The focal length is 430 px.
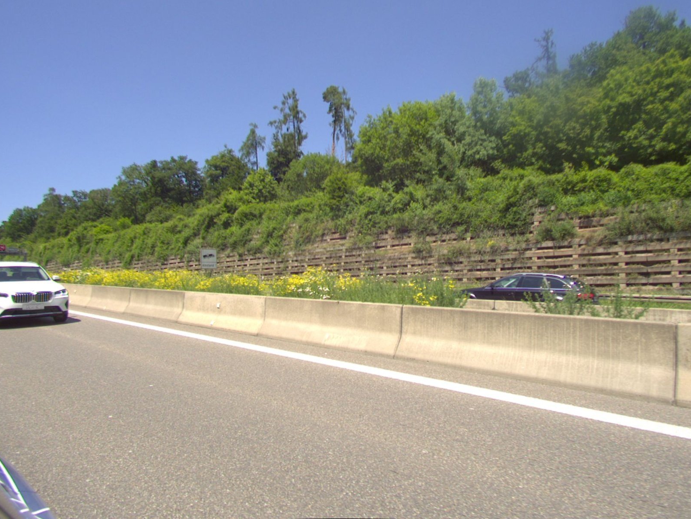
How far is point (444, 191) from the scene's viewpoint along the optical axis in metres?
34.0

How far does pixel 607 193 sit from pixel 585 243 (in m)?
3.14

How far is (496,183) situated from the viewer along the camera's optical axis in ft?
102

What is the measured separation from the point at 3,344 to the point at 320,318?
20.9ft

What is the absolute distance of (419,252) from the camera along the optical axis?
3357 centimetres

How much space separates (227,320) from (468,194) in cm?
2573

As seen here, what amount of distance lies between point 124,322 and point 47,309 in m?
2.73

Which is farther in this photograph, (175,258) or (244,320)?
(175,258)

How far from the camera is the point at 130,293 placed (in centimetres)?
1371

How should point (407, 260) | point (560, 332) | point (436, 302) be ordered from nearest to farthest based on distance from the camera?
point (560, 332) → point (436, 302) → point (407, 260)

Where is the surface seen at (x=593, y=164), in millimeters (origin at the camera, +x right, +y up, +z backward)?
(18576, 6898, -32200)

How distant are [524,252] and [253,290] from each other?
22.2 metres

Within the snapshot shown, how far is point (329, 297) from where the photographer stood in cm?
855

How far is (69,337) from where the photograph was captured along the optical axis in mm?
9333

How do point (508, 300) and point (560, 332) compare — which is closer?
point (560, 332)

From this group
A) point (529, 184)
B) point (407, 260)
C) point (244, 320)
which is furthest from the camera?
point (407, 260)

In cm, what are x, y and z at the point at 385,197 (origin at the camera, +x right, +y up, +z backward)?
(346, 520, -3737)

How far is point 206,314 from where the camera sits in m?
10.6

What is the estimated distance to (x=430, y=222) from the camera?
33.6m

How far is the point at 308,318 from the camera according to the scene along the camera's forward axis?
8.17 metres

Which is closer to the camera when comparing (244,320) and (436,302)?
(436,302)

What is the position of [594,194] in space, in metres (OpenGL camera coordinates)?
(15.46, 3.90, -26.71)

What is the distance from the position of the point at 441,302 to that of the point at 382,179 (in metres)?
36.6
